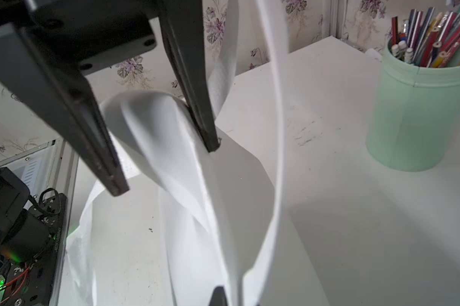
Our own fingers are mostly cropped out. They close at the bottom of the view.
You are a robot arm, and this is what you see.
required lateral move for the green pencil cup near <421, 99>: Right.
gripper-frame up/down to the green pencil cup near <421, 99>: 1cm up.
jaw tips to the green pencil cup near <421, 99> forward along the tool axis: 23cm.
